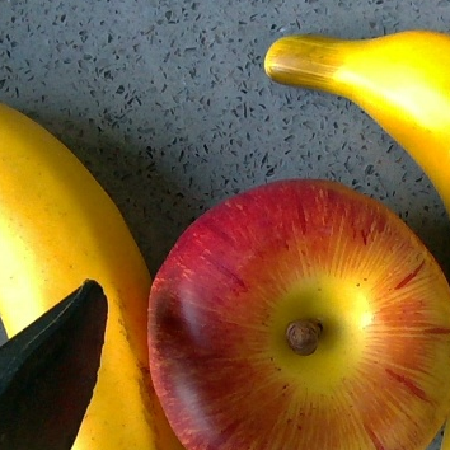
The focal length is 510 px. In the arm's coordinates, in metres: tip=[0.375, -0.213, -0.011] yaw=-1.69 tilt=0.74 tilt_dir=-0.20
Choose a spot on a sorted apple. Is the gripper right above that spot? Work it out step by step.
Sorted apple: pixel (305, 332)
Where the gripper would land: (303, 298)
Gap right in the image ≈ 0.001 m
Gap up in the image ≈ -0.007 m
Image right, in the arm's axes = (cos(yaw), sin(yaw)) = (cos(-1.69), sin(-1.69)) = (-0.119, -0.993)
Image up, in the arm's axes = (-sin(yaw), cos(yaw)) = (0.993, -0.119)
Move = gap right × image right + gap up × image up = 0.001 × (-0.119, -0.993) + (-0.007) × (0.993, -0.119) = (-0.007, 0.000) m
Goal = tip + move = (0.375, -0.213) + (-0.007, 0.000) = (0.368, -0.213) m
Length of the move = √((-0.007)² + 0.000²) = 0.007 m
Lined up (within 0.02 m)? 0.007 < 0.02, so yes
